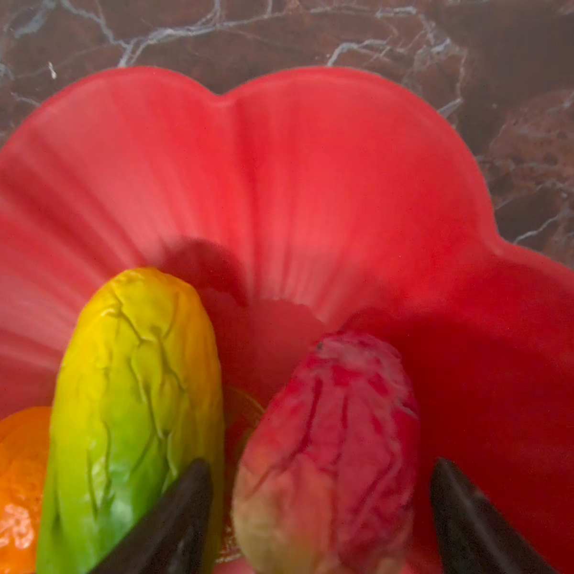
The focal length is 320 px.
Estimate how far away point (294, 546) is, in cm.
7.2
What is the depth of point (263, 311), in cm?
13.4
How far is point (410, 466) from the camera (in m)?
0.08
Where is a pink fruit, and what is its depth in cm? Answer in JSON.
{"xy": [324, 491], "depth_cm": 7.2}
